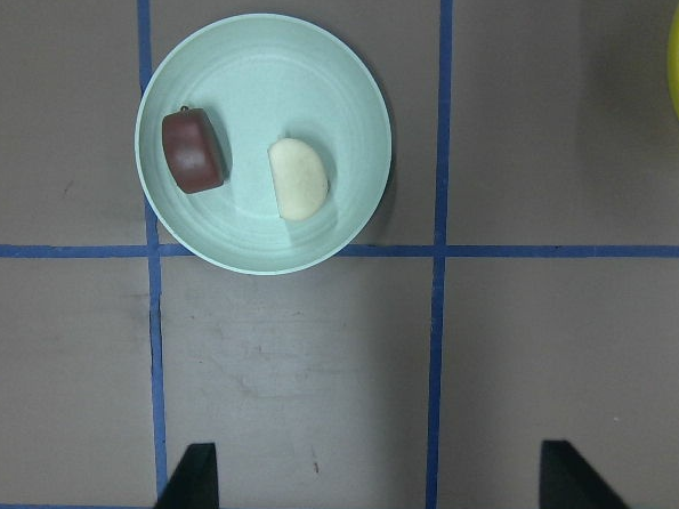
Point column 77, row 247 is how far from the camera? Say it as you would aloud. four hundred forty-eight millimetres
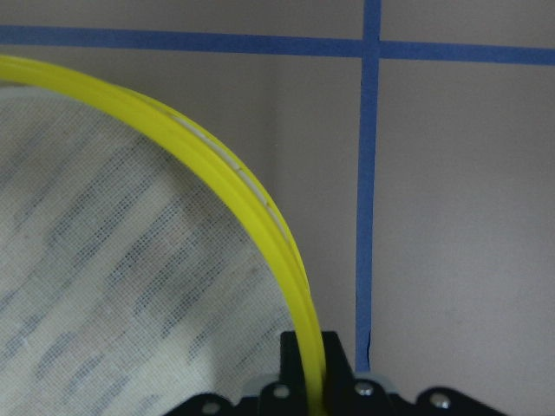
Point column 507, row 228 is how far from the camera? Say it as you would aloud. two hundred forty-eight millimetres
